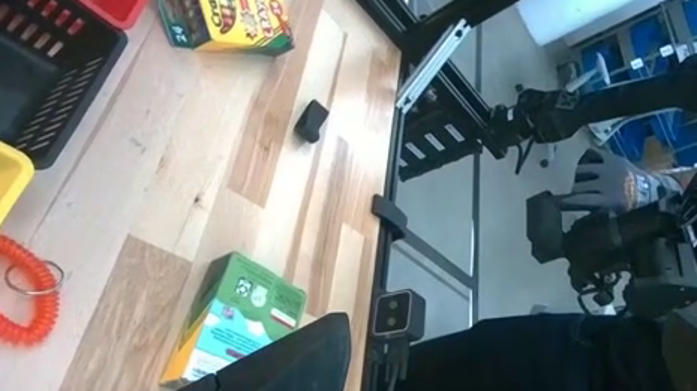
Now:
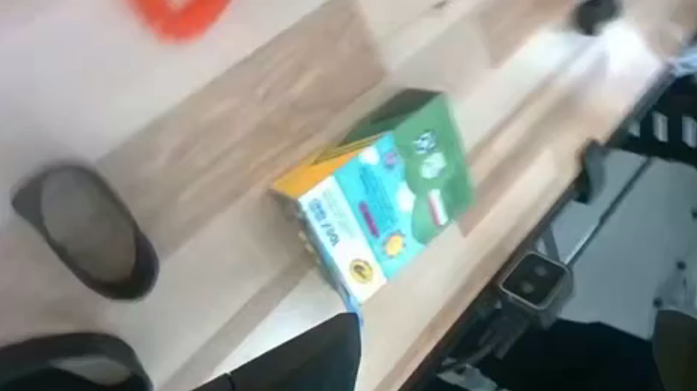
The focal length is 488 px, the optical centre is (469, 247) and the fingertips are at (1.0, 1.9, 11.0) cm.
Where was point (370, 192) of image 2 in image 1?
[228, 340]
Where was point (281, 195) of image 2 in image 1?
[170, 381]
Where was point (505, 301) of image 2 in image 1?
[387, 340]
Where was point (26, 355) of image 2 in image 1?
out of view
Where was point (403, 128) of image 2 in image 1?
[222, 288]
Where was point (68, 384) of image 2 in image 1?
out of view
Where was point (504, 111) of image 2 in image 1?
[292, 225]
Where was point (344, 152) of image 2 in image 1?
[193, 329]
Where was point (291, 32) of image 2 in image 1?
[109, 286]
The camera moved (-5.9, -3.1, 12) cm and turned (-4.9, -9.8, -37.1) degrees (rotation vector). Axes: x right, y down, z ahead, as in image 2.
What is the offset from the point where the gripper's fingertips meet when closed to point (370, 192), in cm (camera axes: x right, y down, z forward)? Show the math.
In image 1: (228, 340)
Lens distortion: too large to triangulate
Depth ≈ 24.0 cm
Right of the camera = (x − centre x) × depth / focal length = (370 − 469) × 24.0 / 488 = -4.9 cm
Down from the camera = (y − centre y) × depth / focal length = (192 − 247) × 24.0 / 488 = -2.7 cm
Offset = (right, down, depth) − fingertips = (-4.9, -2.7, 24.0) − (1.0, 1.9, 11.0) = (-5.9, -4.6, 13.0) cm
Would the fingertips close on that exact spot? no
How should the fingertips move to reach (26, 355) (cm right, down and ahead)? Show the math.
In image 1: out of view, so can't triangulate
Depth ≈ 16.6 cm
Right of the camera ≈ -15.3 cm
Down from the camera ≈ 3.7 cm
Offset = (right, down, depth) − fingertips = (-15.3, 3.7, 16.6) − (1.0, 1.9, 11.0) = (-16.3, 1.8, 5.6) cm
Would the fingertips close on that exact spot? no
